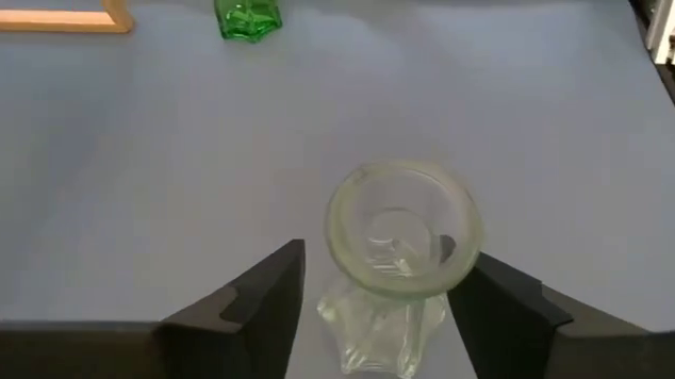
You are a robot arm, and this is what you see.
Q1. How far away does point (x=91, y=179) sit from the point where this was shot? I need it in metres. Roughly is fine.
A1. Approximately 0.25 metres.

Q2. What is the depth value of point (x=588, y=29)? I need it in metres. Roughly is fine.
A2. Depth: 0.30 metres.

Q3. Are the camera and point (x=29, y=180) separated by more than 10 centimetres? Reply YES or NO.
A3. YES

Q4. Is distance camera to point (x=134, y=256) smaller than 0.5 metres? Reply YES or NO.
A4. YES

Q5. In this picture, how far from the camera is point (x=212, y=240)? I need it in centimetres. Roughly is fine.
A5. Somewhere near 22 centimetres.

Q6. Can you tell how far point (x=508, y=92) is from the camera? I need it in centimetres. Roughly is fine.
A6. Approximately 27 centimetres.

